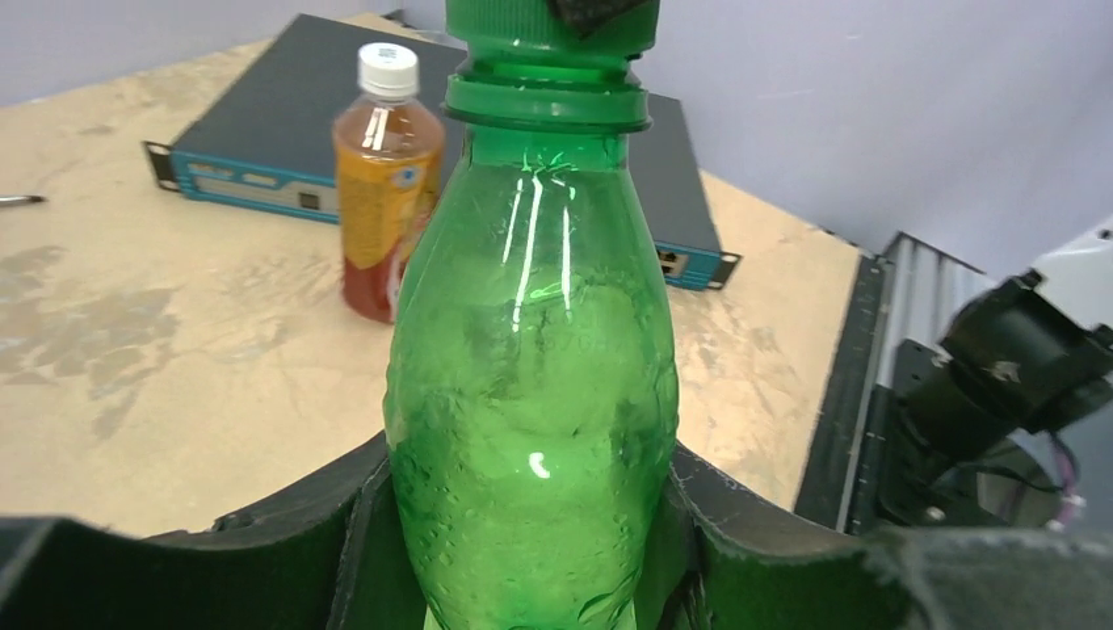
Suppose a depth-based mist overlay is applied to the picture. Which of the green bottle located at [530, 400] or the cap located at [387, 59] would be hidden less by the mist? the green bottle
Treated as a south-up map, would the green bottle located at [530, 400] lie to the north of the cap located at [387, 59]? yes
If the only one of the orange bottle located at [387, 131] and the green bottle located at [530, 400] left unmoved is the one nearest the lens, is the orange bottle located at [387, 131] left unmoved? no
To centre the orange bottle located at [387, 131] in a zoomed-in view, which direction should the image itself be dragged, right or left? right
